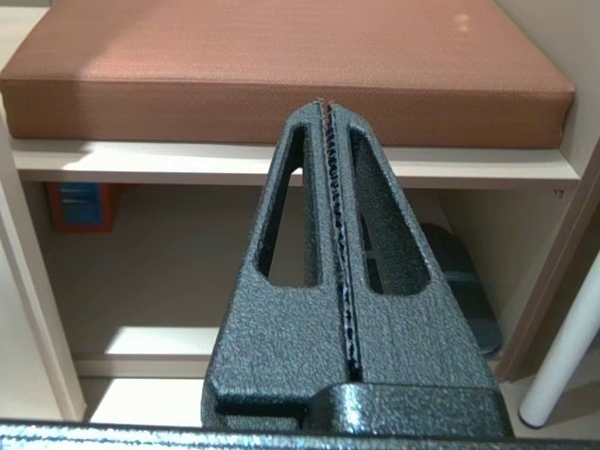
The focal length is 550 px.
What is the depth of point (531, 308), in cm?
78.2
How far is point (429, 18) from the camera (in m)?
0.80
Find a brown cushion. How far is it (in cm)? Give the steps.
Pixel: (277, 38)
Endpoints: (18, 48), (549, 60)
Span in the image = √((549 - 18)² + (60 - 48)²) = 531 px
Physical span ≈ 67.1 cm
Distance = focal length × physical span / span in the image = 550 × 67.1 / 531 = 69.5 cm
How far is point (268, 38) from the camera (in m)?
0.72
